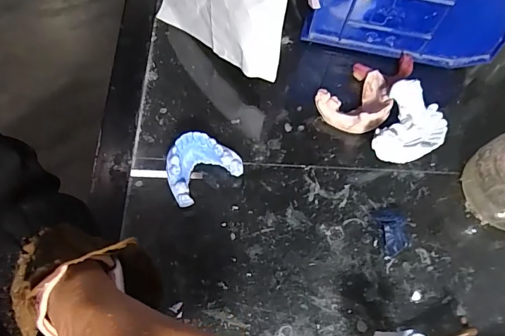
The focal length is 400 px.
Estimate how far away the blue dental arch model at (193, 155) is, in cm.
32.8
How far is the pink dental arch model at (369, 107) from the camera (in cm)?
35.1
